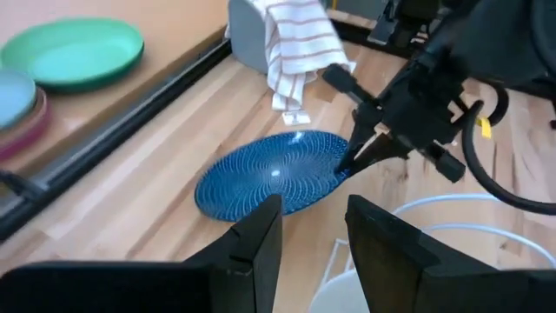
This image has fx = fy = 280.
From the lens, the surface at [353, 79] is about 292 mm away.
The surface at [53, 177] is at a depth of 386 mm.
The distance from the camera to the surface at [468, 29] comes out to 205 mm.
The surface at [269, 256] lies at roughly 78 mm from the camera.
